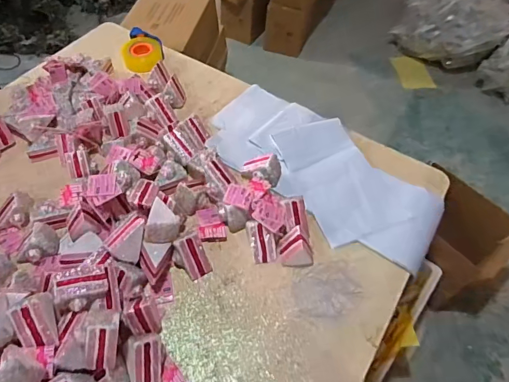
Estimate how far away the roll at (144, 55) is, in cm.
127.8
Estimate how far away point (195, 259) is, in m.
0.757
